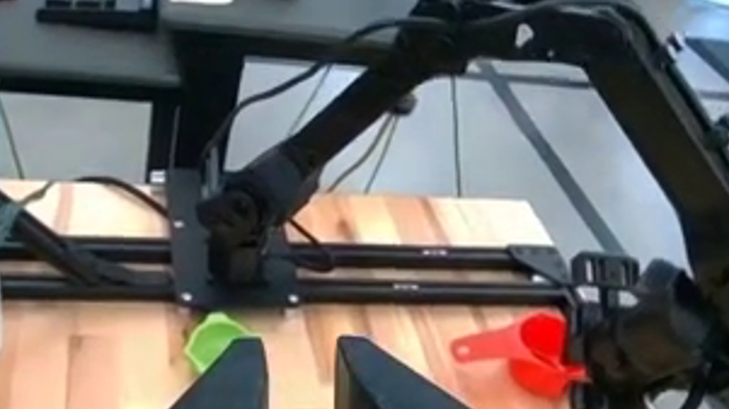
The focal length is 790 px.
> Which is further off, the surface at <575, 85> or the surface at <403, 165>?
It's the surface at <575, 85>.
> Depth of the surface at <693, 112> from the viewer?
The camera is 525 millimeters from the surface at <693, 112>.
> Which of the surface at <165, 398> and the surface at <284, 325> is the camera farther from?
The more distant is the surface at <284, 325>.
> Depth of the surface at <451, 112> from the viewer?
I'd estimate 2993 millimeters.
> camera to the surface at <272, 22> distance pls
It's 970 millimeters away.
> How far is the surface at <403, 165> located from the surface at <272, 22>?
Around 1692 millimeters, point to point.
